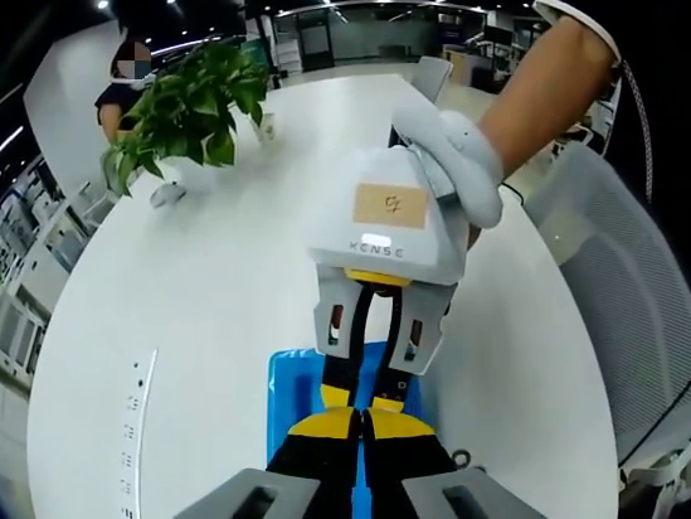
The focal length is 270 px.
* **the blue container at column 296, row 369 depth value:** 24 cm
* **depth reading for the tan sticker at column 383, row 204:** 9 cm
